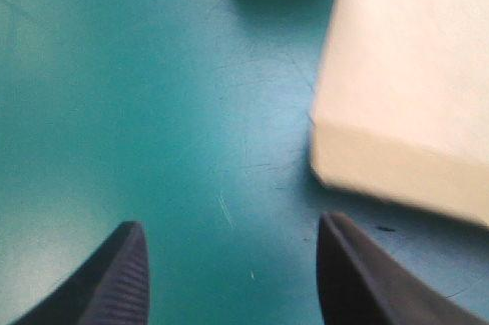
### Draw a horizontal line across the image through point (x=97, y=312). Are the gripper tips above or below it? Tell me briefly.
The gripper tips appear above point (x=97, y=312) in the image.

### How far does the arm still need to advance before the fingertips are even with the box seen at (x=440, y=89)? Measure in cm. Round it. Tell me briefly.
Roughly 17 centimeters.

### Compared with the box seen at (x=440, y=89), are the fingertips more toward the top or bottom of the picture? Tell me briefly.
The fingertips are nearer the bottom of the picture than the box seen at (x=440, y=89).

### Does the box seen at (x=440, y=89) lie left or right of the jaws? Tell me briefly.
For the box seen at (x=440, y=89), it's right.

